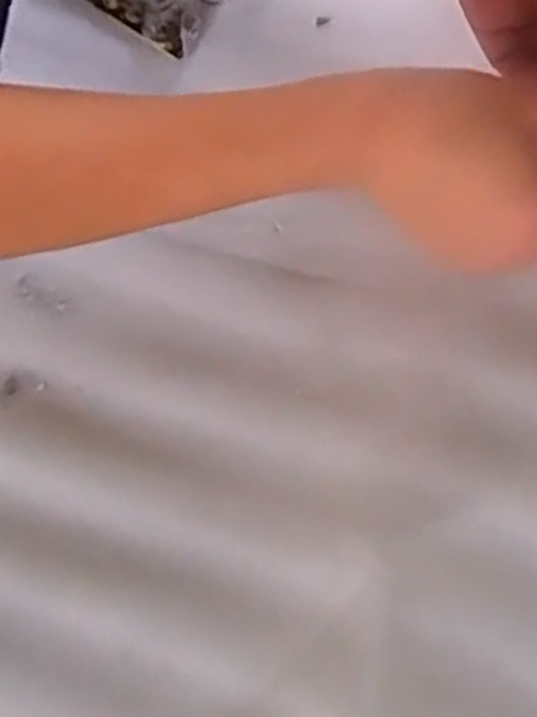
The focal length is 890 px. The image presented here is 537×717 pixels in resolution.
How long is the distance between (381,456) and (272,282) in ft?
0.38

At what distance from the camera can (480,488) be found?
41.2 centimetres

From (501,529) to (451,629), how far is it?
0.05 meters

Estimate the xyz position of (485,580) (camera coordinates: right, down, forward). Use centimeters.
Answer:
(10.0, 10.2, 40.5)

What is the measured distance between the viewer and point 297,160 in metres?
0.35

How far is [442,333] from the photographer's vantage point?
0.43 meters

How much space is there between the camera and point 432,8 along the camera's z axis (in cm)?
51.5

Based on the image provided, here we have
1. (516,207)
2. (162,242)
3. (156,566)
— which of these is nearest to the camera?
(516,207)

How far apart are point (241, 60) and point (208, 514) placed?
0.26m

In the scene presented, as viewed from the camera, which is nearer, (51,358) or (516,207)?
(516,207)

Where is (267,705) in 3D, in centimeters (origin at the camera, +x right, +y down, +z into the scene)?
(0.0, 15.8, 40.8)

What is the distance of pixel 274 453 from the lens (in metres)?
0.45

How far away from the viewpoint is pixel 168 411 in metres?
0.48

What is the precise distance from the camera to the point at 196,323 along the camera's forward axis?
0.48 meters

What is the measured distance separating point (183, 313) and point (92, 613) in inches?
6.36

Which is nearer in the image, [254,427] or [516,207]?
[516,207]

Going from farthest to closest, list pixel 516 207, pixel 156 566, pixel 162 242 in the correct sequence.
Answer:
pixel 162 242
pixel 156 566
pixel 516 207

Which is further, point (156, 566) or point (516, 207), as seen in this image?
point (156, 566)

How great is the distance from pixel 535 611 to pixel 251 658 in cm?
13.4

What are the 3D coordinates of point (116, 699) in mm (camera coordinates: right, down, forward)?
(-73, 166, 439)

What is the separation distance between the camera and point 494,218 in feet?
1.12

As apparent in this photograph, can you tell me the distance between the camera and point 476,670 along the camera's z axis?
396mm
